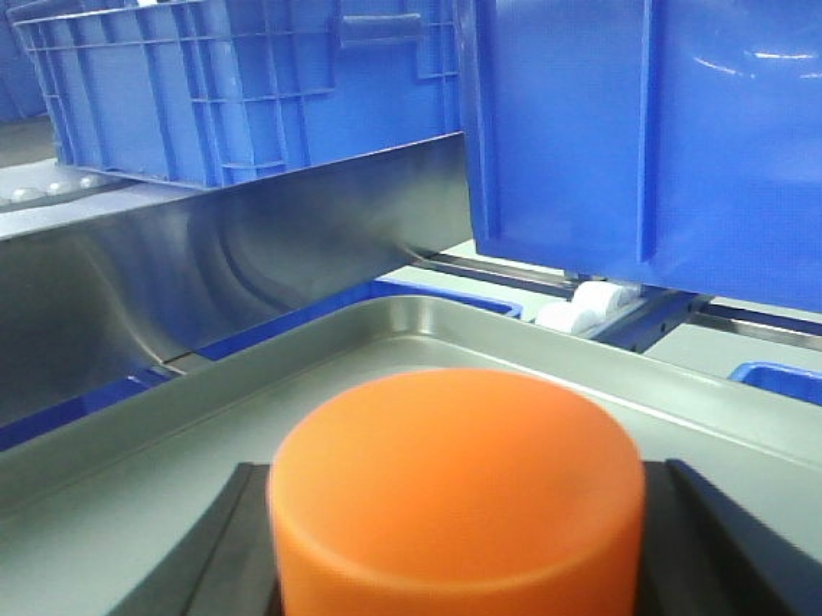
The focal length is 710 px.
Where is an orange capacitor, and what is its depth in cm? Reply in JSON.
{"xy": [456, 511], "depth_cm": 7.6}
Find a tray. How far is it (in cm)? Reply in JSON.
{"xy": [104, 491], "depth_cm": 24.3}
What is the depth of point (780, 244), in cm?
35.2
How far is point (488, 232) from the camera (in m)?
0.452
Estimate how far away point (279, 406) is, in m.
0.292
